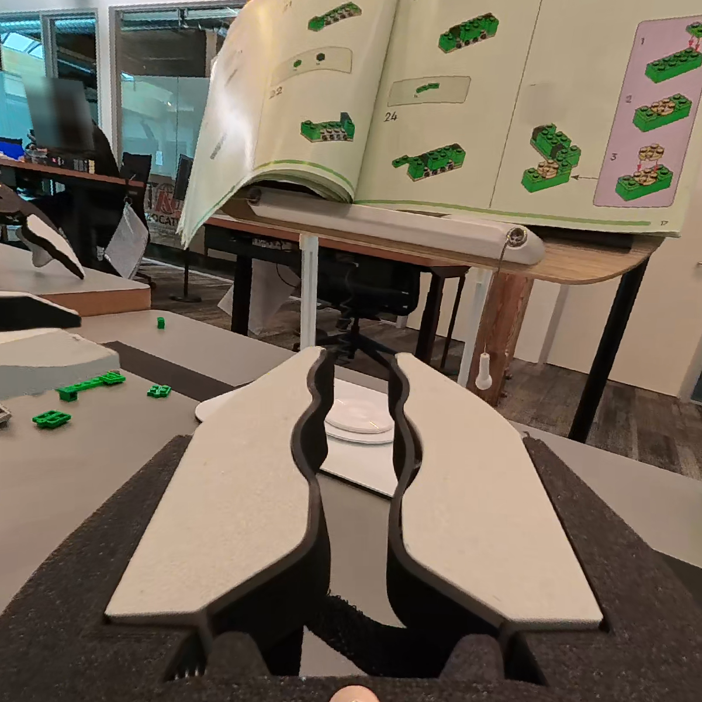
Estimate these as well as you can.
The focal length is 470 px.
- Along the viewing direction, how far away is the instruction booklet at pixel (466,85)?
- It's 30.7 cm away.
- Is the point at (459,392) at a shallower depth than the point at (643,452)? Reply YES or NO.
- YES.
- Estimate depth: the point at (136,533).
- 7.2 cm or so.
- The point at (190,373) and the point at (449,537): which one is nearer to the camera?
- The point at (449,537) is in front.
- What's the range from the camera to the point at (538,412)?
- It's roughly 249.9 cm from the lens.
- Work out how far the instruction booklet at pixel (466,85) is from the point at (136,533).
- About 32.1 cm.
